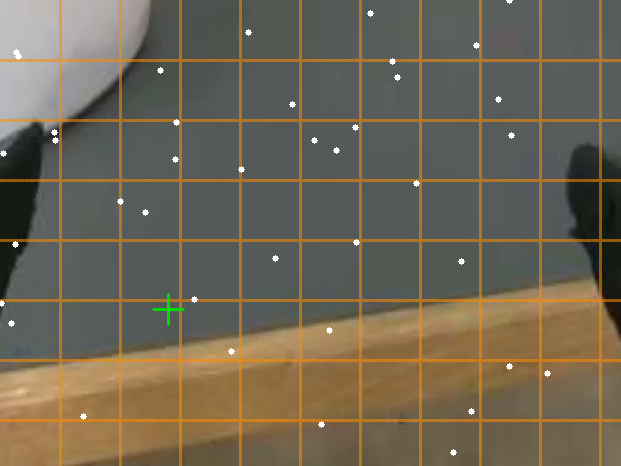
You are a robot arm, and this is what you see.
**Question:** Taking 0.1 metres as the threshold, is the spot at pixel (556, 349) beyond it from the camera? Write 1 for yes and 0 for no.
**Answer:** 1

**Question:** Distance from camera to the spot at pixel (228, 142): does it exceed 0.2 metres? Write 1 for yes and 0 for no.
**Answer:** 1

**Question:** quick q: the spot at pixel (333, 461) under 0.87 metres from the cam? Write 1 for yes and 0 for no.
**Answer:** 0

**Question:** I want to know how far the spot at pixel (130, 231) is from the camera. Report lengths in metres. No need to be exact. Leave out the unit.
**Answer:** 0.22

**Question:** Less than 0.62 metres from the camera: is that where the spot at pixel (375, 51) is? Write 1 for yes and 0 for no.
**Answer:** 1

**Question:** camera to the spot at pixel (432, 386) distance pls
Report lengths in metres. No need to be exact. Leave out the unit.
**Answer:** 0.22

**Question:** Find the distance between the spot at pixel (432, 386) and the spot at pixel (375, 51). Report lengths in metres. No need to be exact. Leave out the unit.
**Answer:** 0.13

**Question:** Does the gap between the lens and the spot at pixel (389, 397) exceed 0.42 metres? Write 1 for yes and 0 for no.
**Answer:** 0

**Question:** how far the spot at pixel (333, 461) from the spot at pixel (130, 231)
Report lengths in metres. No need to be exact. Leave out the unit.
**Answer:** 0.96

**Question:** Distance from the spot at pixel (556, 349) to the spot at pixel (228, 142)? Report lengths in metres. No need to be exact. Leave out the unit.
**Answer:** 0.12

